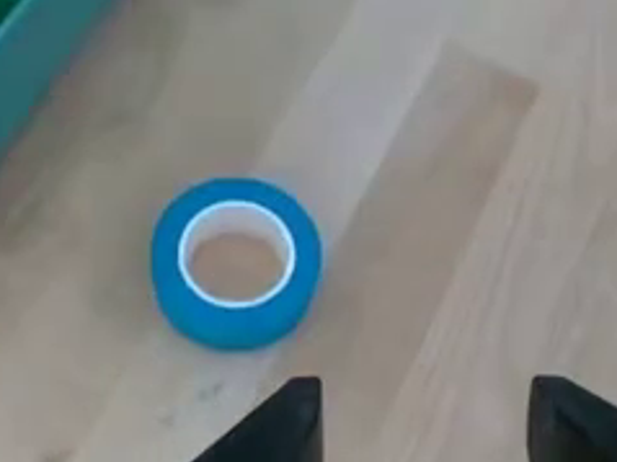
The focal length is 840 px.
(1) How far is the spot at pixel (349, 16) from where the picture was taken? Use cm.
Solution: ~38.8 centimetres
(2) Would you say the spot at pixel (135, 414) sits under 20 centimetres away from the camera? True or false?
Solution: False
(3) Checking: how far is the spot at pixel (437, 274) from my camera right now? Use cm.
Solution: ~33.9 centimetres
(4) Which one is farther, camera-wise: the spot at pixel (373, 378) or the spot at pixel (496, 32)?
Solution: The spot at pixel (496, 32)
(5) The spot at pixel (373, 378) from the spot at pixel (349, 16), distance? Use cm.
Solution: ~17.0 centimetres
